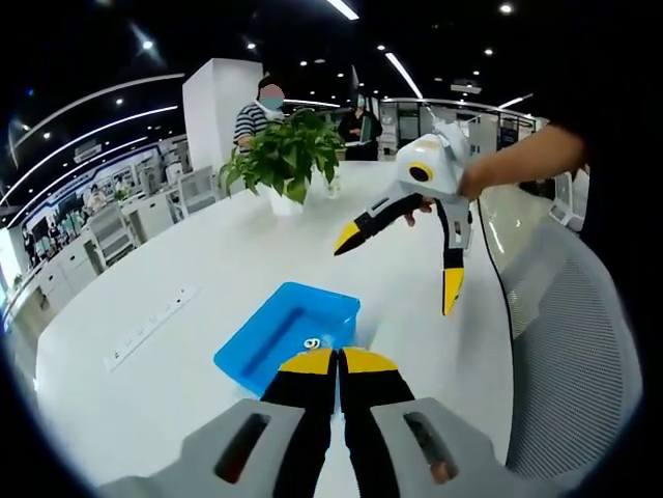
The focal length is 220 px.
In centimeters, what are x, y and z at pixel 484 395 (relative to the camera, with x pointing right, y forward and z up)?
(17.9, 17.3, -17.5)

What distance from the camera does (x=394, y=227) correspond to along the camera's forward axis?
1.894ft

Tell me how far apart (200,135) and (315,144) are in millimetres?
3153

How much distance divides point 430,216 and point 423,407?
653mm

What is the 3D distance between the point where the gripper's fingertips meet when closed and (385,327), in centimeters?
20.3

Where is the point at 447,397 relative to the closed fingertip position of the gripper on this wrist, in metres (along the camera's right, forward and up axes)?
(0.126, 0.071, -0.113)

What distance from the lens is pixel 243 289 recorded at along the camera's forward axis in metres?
0.396

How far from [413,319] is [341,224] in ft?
1.236

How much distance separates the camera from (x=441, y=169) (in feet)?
0.628

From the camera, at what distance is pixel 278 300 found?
1.004 ft

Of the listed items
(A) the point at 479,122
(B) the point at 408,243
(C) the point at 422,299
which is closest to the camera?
(C) the point at 422,299

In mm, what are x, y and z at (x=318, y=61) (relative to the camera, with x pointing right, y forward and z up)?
(-331, 3052, 3618)

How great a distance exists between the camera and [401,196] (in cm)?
26.0

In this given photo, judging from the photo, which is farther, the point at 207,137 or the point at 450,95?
the point at 450,95

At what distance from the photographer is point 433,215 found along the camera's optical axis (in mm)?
637

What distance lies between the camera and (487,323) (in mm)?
267

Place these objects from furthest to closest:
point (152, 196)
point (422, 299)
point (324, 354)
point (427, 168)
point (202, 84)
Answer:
point (202, 84), point (152, 196), point (422, 299), point (427, 168), point (324, 354)

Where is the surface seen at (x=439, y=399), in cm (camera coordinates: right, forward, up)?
(11.9, 18.7, -17.2)

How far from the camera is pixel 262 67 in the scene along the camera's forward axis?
2579 millimetres

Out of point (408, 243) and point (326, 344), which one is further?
point (408, 243)

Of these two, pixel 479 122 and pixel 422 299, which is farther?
pixel 479 122

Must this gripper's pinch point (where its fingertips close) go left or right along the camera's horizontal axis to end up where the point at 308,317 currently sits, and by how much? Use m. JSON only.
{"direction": "left", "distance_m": 0.046}

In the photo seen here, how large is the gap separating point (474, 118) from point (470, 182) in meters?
6.159

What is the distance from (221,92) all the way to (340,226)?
3139mm

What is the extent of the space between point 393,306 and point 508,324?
0.662ft

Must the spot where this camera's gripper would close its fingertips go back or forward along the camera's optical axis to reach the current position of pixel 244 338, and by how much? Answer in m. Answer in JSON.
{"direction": "forward", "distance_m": 0.133}

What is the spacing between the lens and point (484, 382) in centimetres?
18.9
